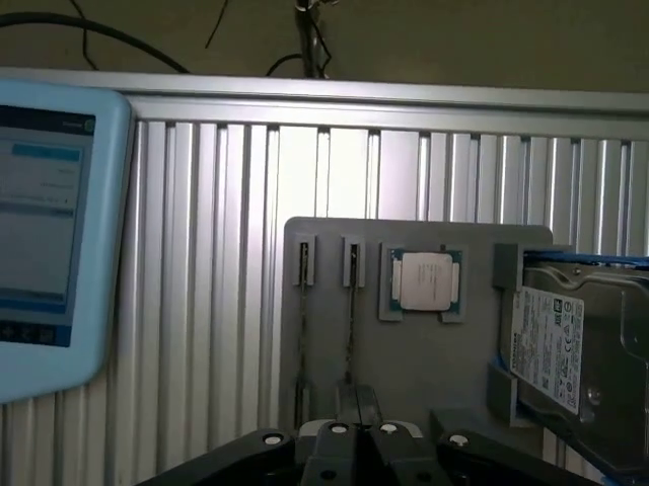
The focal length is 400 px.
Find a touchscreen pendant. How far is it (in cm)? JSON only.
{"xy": [61, 232], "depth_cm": 27.8}
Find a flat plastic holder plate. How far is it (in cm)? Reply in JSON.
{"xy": [447, 355], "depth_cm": 30.6}
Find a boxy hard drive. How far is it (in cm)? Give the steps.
Position in the image: (568, 355)
Edges: (574, 254), (574, 448)
Span in the image = 448 − 254 = 194 px
Physical span ≈ 10.6 cm
Depth = focal length × physical span ÷ span in the image = 400 × 10.6 ÷ 194 = 21.9 cm
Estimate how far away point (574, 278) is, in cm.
22.1
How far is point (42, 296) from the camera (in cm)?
27.7
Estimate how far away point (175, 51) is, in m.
1.199
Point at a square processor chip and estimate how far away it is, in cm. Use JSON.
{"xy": [424, 280], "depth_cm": 29.2}
